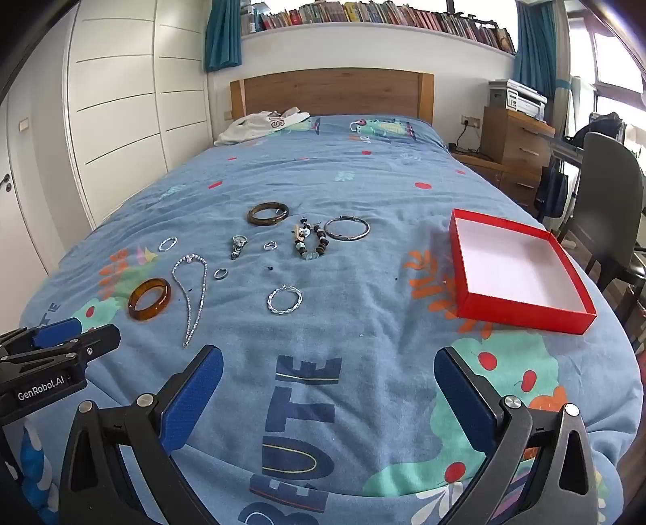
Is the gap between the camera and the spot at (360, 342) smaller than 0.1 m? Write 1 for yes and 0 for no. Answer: 0
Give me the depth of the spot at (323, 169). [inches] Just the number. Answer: 25.9
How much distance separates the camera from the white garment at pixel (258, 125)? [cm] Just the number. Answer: 132.5
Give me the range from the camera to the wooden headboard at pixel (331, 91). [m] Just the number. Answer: 1.475
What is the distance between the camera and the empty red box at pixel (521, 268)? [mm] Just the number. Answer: 300
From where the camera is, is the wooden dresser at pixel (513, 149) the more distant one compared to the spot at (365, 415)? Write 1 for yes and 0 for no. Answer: 1
